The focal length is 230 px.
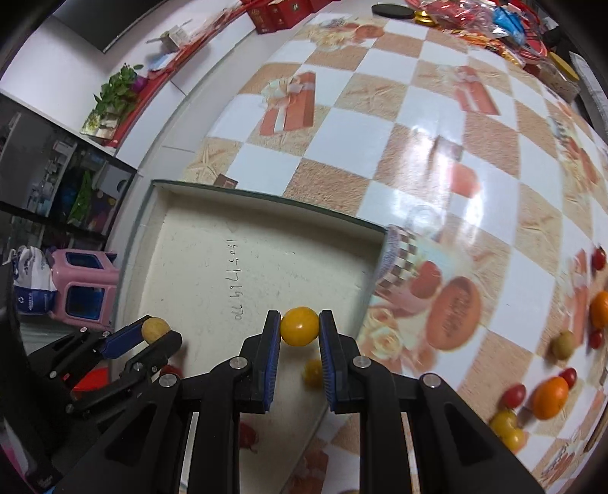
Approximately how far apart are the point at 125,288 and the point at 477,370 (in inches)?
12.27

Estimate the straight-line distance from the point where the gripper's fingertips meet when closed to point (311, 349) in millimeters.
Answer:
36

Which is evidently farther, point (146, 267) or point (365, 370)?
point (146, 267)

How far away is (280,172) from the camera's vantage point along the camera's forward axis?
18.9 cm

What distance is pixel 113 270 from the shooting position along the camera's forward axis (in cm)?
90.9

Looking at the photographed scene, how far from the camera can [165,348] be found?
14.4 cm

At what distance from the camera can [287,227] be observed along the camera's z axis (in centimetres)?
17.2

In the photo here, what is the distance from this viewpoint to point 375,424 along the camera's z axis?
4.8 cm

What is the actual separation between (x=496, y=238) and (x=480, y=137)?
3.82 inches

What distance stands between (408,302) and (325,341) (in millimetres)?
82

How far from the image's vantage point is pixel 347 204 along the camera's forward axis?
169 mm

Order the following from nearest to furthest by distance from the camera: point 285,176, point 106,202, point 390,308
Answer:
point 390,308, point 285,176, point 106,202

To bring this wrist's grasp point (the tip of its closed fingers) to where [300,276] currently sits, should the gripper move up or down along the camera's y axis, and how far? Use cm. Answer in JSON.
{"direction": "up", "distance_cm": 2.4}

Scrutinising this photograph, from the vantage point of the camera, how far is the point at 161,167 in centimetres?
109.5

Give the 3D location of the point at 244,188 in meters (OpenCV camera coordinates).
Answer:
(-0.047, -0.062, 0.195)

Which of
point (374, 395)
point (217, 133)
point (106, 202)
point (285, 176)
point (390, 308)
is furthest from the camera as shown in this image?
point (106, 202)

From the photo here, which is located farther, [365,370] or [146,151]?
[146,151]

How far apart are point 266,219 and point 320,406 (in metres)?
0.15

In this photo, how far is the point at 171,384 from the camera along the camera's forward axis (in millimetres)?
61

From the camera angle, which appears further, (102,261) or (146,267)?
(102,261)

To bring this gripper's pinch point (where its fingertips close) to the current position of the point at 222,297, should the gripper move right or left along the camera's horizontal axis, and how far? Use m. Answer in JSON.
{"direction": "left", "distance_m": 0.061}

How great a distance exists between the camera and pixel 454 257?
0.456 feet

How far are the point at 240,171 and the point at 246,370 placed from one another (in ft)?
0.58

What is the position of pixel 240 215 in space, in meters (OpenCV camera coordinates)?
(-0.047, -0.036, 0.185)

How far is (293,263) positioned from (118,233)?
1.45 metres

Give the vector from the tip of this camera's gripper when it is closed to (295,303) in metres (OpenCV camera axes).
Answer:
(-0.004, -0.006, 0.032)

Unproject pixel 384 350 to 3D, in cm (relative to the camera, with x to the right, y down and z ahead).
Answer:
(5.9, 6.2, 14.3)
